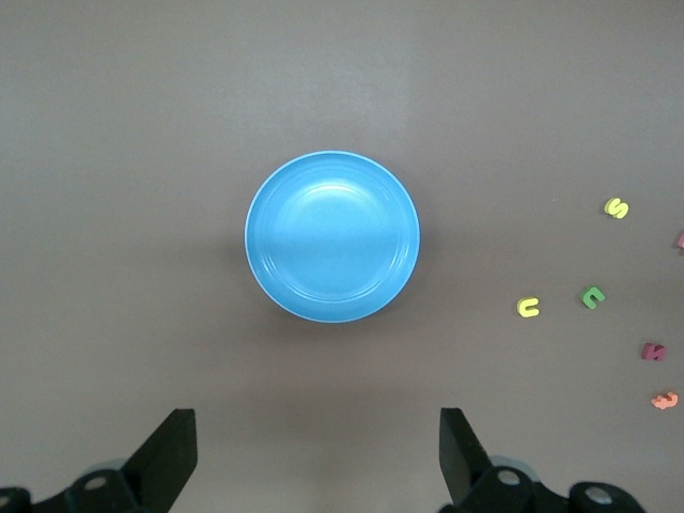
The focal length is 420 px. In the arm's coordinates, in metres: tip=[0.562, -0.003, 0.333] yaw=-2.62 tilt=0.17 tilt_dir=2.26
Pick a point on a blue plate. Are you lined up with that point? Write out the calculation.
Blue plate: at (333, 234)
Going straight down, the gripper lands at: (327, 242)
Error right in the image ≈ 0.008 m
Error up in the image ≈ 0.009 m
Image right, in the arm's axes = (cos(yaw), sin(yaw)) = (cos(-2.62), sin(-2.62)) = (-0.867, -0.498)
Image up, in the arm's axes = (-sin(yaw), cos(yaw)) = (0.498, -0.867)
Move = error right * image right + error up * image up = 0.008 * (-0.867, -0.498) + 0.009 * (0.498, -0.867) = (-0.002, -0.012) m
Target = tip + move = (0.562, -0.003) + (-0.002, -0.012) = (0.560, -0.015) m
Length of the move = sqrt((-0.002)^2 + (-0.012)^2) = 0.012 m
Lined up (within 0.02 m)? 0.012 < 0.02, so yes
